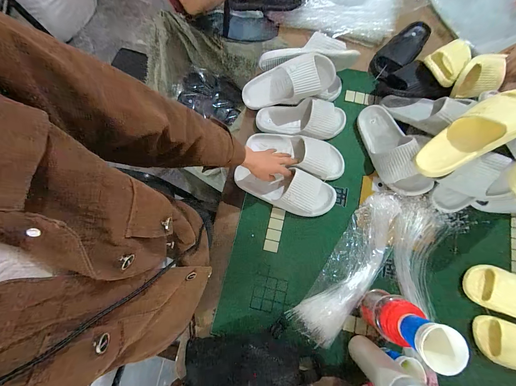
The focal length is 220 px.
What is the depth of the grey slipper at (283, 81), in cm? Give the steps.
Opposite edges: (244, 103), (333, 64)
Real size across the view ≈ 28.4 cm
Size in the image = √((333 - 244)² + (103 - 64)²) = 97 px
Distance from the camera = focal length × real size / size in the image = 220 × 28.4 / 97 = 64.4 cm
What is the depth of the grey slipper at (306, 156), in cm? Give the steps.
Opposite edges: (253, 134), (343, 173)
Real size across the view ≈ 28.8 cm
Size in the image = √((343 - 253)² + (173 - 134)²) = 98 px
Distance from the camera = focal length × real size / size in the image = 220 × 28.8 / 98 = 64.7 cm
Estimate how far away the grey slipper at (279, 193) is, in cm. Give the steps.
Opposite edges: (237, 167), (333, 206)
Real size across the view ≈ 29.2 cm
Size in the image = √((333 - 237)² + (206 - 167)²) = 104 px
Distance from the camera = focal length × real size / size in the image = 220 × 29.2 / 104 = 61.8 cm
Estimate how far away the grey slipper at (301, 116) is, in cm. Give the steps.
Opposite edges: (257, 111), (345, 123)
Real size across the view ≈ 26.6 cm
Size in the image = √((345 - 257)² + (123 - 111)²) = 89 px
Distance from the camera = focal length × real size / size in the image = 220 × 26.6 / 89 = 65.8 cm
